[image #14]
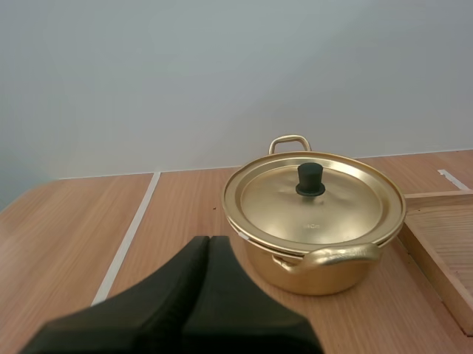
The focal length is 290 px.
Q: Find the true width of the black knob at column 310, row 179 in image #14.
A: around 2.1 cm
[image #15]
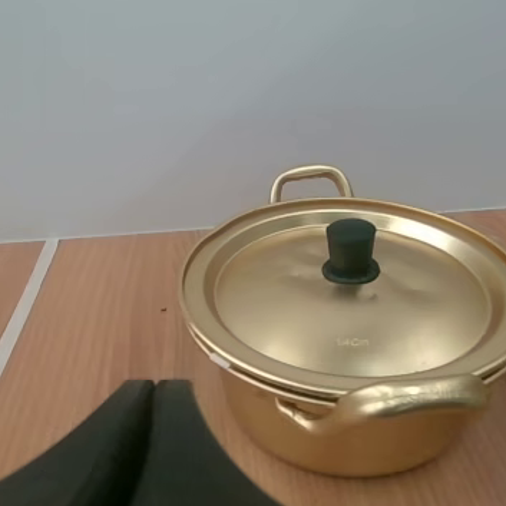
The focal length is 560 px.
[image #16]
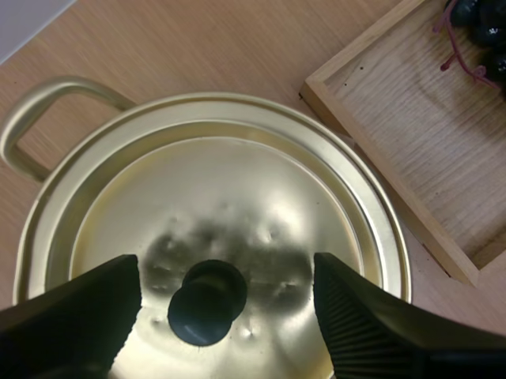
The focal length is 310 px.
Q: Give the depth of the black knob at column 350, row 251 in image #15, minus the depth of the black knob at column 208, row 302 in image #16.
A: 15.5 cm
